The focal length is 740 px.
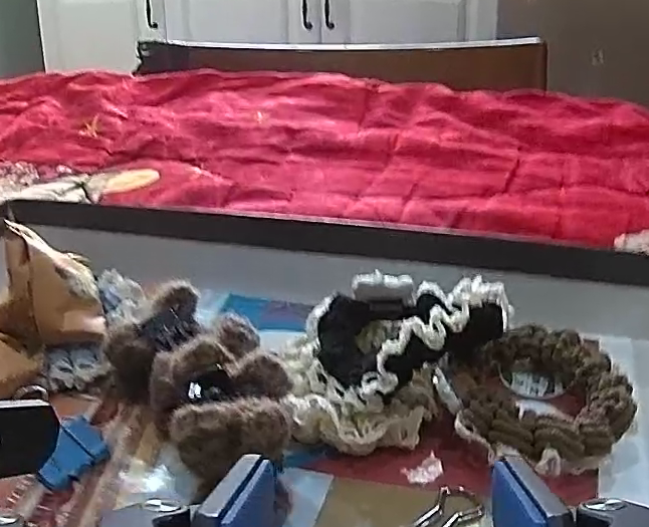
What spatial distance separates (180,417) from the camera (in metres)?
0.20

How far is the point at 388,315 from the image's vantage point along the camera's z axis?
0.27 m

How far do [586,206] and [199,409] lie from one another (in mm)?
286

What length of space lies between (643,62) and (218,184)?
3.614 ft

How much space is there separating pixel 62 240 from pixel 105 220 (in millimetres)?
28

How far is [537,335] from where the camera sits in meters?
0.27

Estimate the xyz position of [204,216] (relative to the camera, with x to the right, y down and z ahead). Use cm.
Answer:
(-5.3, -2.1, 33.1)

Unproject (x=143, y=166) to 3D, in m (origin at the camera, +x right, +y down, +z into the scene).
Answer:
(-0.124, -0.066, 0.498)

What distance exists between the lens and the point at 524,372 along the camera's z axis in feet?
0.88

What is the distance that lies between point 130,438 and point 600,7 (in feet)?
4.19

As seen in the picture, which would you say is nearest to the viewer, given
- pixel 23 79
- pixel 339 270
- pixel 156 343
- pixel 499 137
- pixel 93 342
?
pixel 156 343

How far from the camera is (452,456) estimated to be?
234 mm

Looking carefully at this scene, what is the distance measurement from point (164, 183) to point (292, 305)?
0.19 m

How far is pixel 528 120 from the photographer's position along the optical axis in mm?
530

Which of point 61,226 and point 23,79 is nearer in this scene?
point 61,226

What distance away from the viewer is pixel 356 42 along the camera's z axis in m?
1.80

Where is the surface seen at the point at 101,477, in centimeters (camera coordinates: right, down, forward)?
(-7.5, 7.0, 23.4)

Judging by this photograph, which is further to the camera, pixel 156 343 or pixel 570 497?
pixel 156 343

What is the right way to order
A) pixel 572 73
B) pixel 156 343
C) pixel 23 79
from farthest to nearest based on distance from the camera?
1. pixel 572 73
2. pixel 23 79
3. pixel 156 343

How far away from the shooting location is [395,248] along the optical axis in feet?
1.03

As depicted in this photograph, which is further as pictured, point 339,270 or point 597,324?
point 339,270

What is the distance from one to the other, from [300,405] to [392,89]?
39.7cm

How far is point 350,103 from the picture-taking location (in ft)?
1.86
